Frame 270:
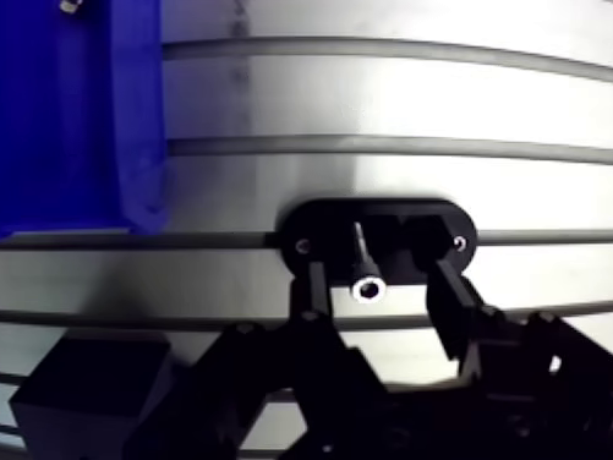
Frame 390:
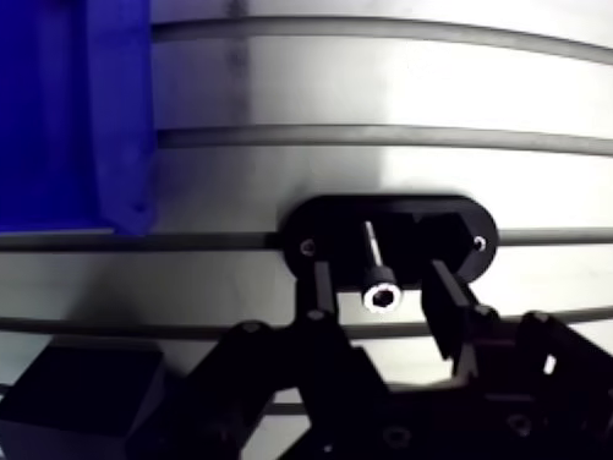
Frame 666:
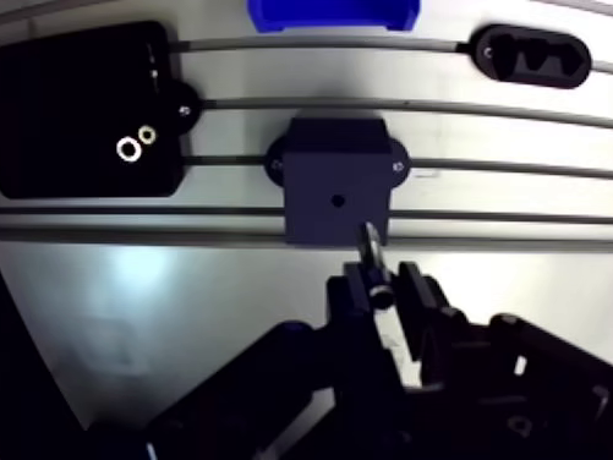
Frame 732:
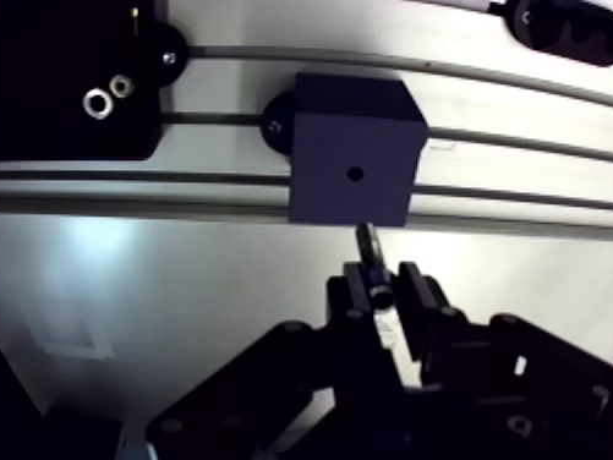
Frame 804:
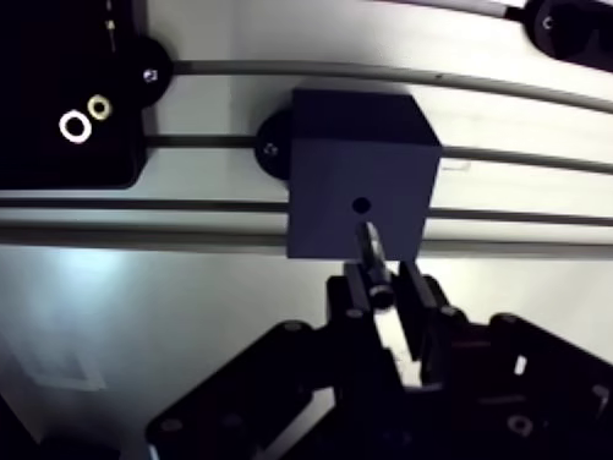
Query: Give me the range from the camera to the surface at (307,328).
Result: Roughly 131 millimetres.
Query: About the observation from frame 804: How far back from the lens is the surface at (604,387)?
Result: 97 millimetres from the camera.
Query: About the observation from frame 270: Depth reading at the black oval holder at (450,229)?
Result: Approximately 235 millimetres.
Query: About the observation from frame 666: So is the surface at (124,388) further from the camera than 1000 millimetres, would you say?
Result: no
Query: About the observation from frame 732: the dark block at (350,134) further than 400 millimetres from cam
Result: no
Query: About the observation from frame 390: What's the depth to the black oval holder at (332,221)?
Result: 213 millimetres or so.
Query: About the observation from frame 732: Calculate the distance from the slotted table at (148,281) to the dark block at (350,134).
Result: That's roughly 245 millimetres.
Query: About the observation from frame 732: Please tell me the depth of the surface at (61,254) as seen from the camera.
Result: Depth: 385 millimetres.
